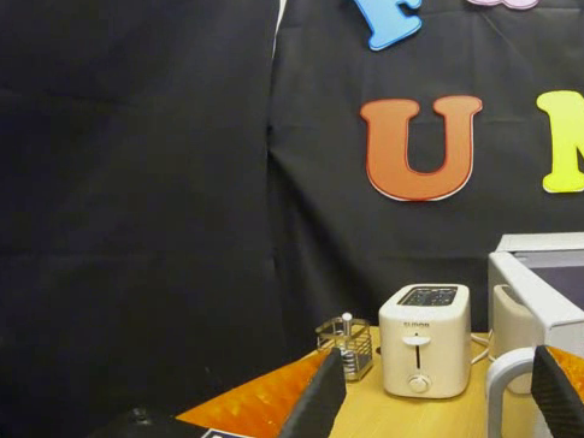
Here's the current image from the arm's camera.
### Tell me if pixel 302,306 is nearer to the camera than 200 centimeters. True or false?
True

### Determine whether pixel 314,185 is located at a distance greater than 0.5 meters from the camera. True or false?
True

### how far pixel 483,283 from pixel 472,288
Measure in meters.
0.031 meters

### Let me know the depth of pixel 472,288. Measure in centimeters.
86.9 centimeters

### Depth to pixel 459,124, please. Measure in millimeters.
900 millimeters

